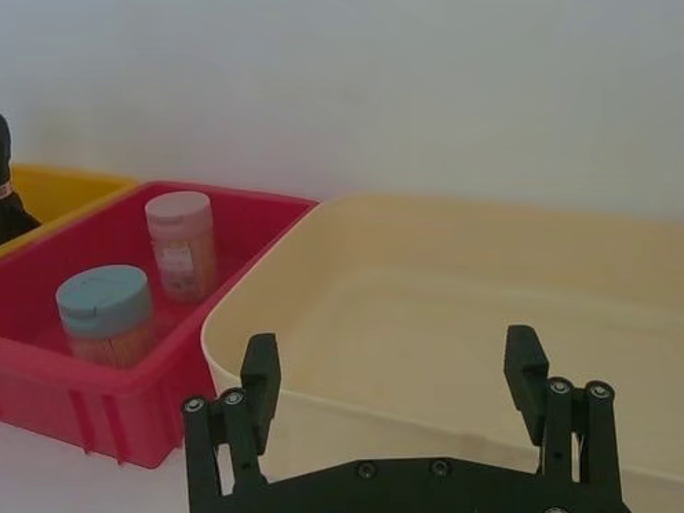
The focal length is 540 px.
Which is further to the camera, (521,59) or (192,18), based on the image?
(192,18)

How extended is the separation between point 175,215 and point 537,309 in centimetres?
29.6

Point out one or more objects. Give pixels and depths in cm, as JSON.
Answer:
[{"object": "pink-lidded jar", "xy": [178, 244], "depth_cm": 42.8}, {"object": "yellow bin", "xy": [66, 188], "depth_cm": 54.9}, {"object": "red bin", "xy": [24, 374], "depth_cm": 29.2}, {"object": "blue-lidded jar", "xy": [104, 313], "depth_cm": 31.0}]

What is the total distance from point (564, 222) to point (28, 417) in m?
0.39

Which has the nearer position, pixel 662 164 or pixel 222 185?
pixel 662 164

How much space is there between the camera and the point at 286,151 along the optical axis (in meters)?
0.49

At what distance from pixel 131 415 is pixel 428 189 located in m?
0.29

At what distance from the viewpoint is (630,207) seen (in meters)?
0.41

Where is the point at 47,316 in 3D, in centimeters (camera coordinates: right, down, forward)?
(-22.3, 4.5, 42.4)

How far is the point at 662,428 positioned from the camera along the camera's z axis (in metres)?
0.33

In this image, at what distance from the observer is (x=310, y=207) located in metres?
0.47

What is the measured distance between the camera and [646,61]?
0.36 meters

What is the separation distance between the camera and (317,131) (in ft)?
1.54

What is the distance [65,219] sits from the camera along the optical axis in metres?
0.45

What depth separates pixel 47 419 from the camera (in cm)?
32.4

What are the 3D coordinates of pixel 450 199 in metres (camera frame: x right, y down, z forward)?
(0.090, -0.048, 0.447)

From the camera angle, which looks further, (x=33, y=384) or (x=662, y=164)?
(x=662, y=164)

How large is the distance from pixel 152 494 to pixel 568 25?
15.61 inches
